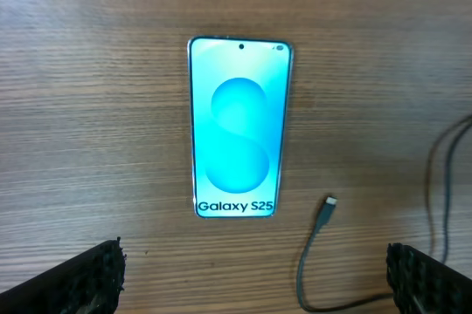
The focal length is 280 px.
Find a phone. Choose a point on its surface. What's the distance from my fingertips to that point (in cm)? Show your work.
Where the fingertips would meet: pixel (258, 257), depth: about 9.5 cm
Phone: pixel (239, 68), depth: about 19.5 cm
Forward = object depth - fingertip depth = 19.5 - 9.5 = 10.0 cm
Right of the fingertips: about -1.4 cm
Down from the fingertips: about -9.5 cm
Total distance = sqrt(forward^2 + right^2 + down^2) = sqrt(10.0^2 + (-1.4)^2 + (-9.5)^2) = 13.9 cm
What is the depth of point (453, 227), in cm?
30.4
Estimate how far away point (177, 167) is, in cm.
23.0
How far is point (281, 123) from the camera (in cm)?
21.7
